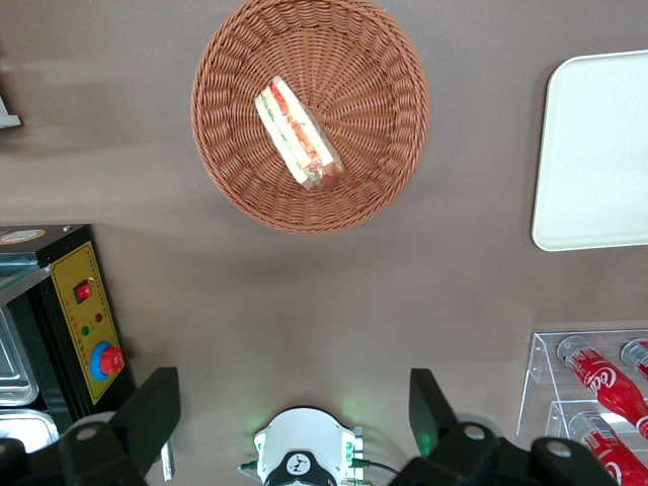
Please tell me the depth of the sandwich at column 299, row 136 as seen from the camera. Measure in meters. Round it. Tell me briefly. 0.45 m from the camera.
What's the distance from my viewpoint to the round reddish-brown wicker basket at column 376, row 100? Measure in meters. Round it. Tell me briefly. Roughly 0.51 m.
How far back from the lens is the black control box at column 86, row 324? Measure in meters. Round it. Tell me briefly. Around 0.57 m.
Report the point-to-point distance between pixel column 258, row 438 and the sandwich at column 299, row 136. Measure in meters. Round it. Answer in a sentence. That's roughly 0.57 m.
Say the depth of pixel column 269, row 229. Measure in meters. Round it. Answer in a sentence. Its depth is about 0.59 m.
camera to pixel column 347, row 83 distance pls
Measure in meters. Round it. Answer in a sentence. The depth is 0.50 m.
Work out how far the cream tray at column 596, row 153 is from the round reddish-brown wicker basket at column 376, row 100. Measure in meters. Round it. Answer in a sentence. My estimate is 0.32 m.
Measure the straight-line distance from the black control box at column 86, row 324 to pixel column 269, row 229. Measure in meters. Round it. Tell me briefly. Estimated: 0.30 m.
